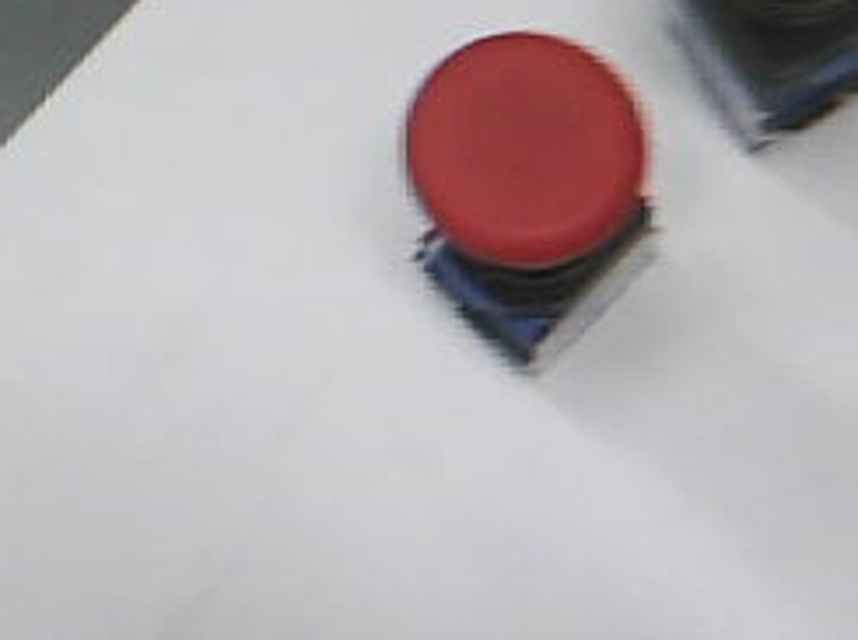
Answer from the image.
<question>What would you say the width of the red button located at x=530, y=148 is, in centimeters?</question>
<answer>About 3.6 cm.</answer>
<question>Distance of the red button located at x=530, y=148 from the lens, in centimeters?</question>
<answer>About 26.1 cm.</answer>
